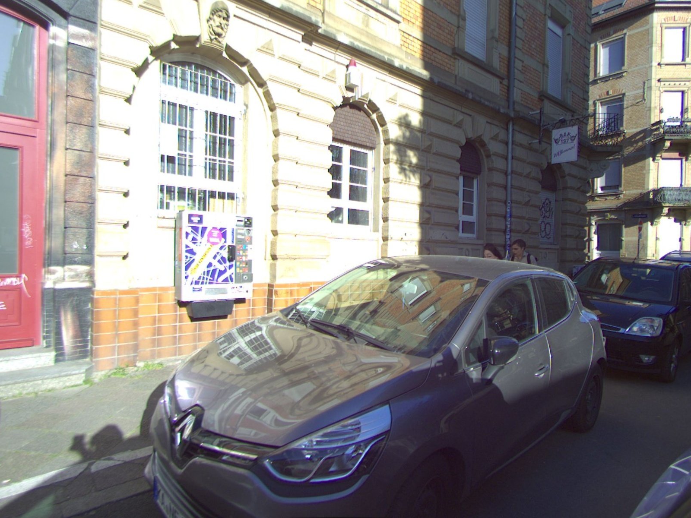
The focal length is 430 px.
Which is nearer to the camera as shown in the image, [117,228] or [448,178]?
[117,228]

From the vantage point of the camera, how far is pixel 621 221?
82.1 feet

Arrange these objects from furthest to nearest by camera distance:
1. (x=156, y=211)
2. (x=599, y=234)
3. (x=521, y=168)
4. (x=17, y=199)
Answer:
(x=599, y=234), (x=521, y=168), (x=156, y=211), (x=17, y=199)

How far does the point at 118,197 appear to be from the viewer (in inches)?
183

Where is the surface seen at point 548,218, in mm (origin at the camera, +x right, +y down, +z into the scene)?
(5762, -1115, 12223)

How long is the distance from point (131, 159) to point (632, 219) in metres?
26.6

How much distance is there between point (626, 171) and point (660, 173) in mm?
1597

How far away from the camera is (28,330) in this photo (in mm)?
4522

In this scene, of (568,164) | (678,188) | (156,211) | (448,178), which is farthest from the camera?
(678,188)

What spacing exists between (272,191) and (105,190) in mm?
2163

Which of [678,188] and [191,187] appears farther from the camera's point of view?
[678,188]

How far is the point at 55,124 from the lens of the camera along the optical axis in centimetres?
445

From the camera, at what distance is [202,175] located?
5.69 meters

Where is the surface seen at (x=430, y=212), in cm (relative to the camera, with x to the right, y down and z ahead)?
(163, -87, 825)

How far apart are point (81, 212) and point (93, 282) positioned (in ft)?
2.42

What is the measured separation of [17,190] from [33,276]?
88cm

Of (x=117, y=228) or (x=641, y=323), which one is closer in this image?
(x=117, y=228)

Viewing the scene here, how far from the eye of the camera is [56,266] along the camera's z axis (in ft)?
14.8

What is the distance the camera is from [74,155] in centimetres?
450

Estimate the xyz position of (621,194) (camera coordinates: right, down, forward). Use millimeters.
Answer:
(15635, -3531, 24465)

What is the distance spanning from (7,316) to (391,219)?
560 cm

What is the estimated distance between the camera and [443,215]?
28.3 ft

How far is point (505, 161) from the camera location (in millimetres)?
10146
